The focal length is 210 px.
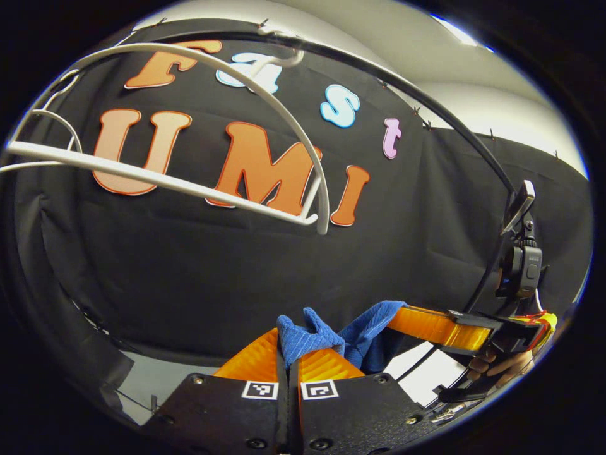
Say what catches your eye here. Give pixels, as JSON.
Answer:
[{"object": "white hanger", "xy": [164, 179]}, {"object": "black rail", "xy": [432, 105]}, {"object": "blue shirt", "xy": [306, 335]}]

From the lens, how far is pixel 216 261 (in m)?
0.65

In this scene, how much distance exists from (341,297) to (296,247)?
45.5 centimetres

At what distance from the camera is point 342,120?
681 millimetres

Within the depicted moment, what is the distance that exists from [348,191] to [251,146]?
0.44 meters

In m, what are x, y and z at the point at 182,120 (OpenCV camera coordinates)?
(-0.334, -0.346, 0.419)

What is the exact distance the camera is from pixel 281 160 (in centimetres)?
62.7

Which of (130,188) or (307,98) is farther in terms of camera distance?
(307,98)

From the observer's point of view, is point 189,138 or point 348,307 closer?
point 189,138

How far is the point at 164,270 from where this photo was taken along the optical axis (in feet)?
1.85

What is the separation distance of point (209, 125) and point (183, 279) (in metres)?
0.59

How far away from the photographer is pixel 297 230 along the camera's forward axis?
0.77m

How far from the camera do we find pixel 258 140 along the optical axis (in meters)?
0.56

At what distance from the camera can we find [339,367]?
0.266ft

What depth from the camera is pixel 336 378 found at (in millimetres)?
70

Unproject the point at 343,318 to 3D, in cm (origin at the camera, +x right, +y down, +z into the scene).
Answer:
(24.3, 60.1, 105.1)

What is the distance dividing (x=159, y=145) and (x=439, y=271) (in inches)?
52.70

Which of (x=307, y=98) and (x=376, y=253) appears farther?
(x=376, y=253)
